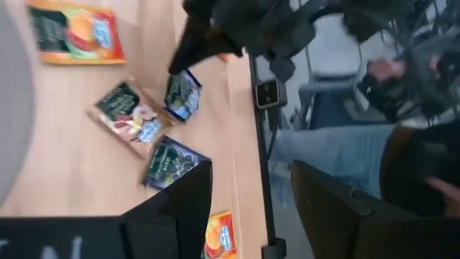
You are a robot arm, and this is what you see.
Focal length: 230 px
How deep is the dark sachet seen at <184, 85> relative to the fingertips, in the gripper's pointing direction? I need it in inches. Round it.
8
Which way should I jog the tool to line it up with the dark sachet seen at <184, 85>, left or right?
left
